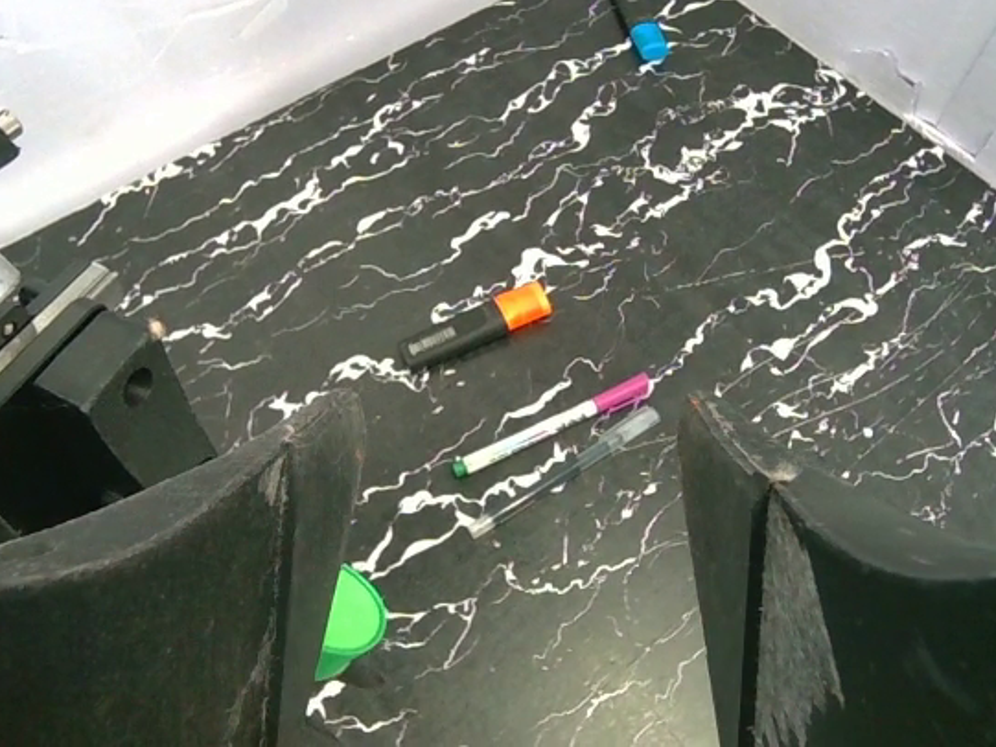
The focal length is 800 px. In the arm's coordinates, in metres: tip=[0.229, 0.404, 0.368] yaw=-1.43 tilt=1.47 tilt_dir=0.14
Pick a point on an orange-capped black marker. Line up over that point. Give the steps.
Orange-capped black marker: pixel (516, 306)
Going straight down, the gripper lands at: (533, 704)
Gap right in the picture ~ -0.012 m
Gap up in the picture ~ 0.247 m
Picture right, in the arm's axes = (cos(yaw), sin(yaw)) = (cos(-1.43), sin(-1.43)) = (0.140, -0.990)
Picture up, in the arm's axes = (-sin(yaw), cos(yaw)) = (0.990, 0.140)
Move = gap right * picture right + gap up * picture up = -0.012 * (0.140, -0.990) + 0.247 * (0.990, 0.140) = (0.243, 0.046) m
Goal = tip + move = (0.229, 0.404) + (0.243, 0.046) = (0.472, 0.450) m
Distance to move = sqrt(0.243**2 + 0.046**2) = 0.247 m
Lined up to begin with (within 0.02 m)? 0.247 >= 0.02, so no
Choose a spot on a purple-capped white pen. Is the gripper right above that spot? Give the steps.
Purple-capped white pen: pixel (630, 392)
Going straight down, the gripper lands at: (533, 704)
Gap right in the picture ~ 0.064 m
Gap up in the picture ~ 0.186 m
Picture right, in the arm's axes = (cos(yaw), sin(yaw)) = (cos(-1.43), sin(-1.43)) = (0.140, -0.990)
Picture up, in the arm's axes = (-sin(yaw), cos(yaw)) = (0.990, 0.140)
Move = gap right * picture right + gap up * picture up = 0.064 * (0.140, -0.990) + 0.186 * (0.990, 0.140) = (0.193, -0.037) m
Goal = tip + move = (0.229, 0.404) + (0.193, -0.037) = (0.422, 0.367) m
Distance to move = sqrt(0.193**2 + (-0.037)**2) = 0.197 m
Lined up (within 0.02 m)? 0.197 >= 0.02, so no
